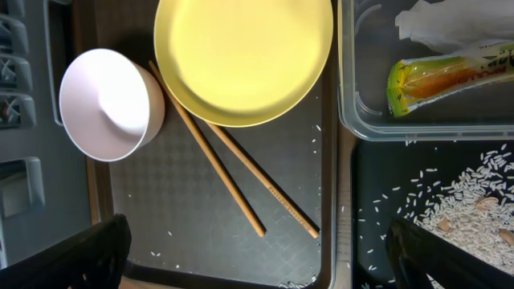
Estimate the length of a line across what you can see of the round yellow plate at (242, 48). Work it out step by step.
Physical size ≈ 17.7 cm
Edge pixels: (158, 63), (324, 63)
Apparent size = 324 - 158 = 166 px
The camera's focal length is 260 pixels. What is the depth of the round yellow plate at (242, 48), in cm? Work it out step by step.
Distance = focal length * physical size / apparent size = 260 * 17.7 / 166 = 27.7 cm
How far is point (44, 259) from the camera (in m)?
0.066
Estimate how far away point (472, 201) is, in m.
0.236
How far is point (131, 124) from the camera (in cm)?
32.4
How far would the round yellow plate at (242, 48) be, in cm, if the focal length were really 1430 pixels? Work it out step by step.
Distance = focal length * physical size / apparent size = 1430 * 17.7 / 166 = 152.5 cm
